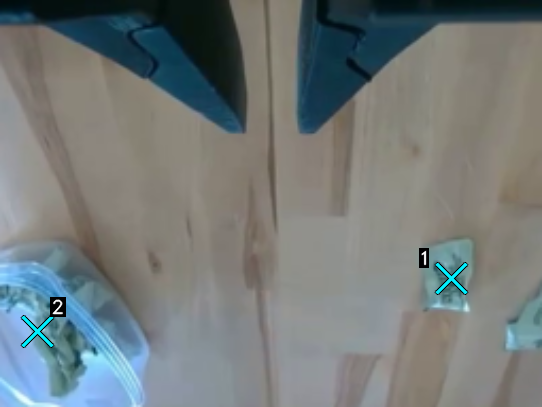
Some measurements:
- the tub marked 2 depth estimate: 11.7 inches
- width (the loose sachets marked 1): 1.2 inches
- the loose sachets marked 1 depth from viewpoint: 11.3 inches
